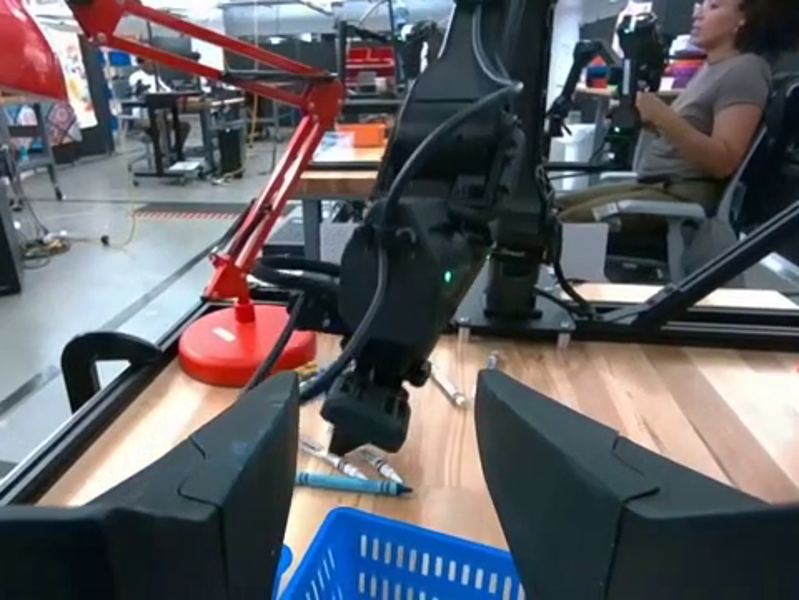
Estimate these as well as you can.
how far r the fingers from the blue basket @ (377, 557)
(A) 22.5 cm
(B) 49.3 cm
(C) 10.3 cm
(A)
In which direction and by how much should the end effector translate sideways to align with the blue crayon @ (313, 480)?
(A) right 3.1 cm
(B) left 3.1 cm
(B)
For this image, determine the depth of the blue crayon @ (313, 480).
(A) 12.4 cm
(B) 71.7 cm
(C) 39.9 cm
(D) 22.2 cm
(C)
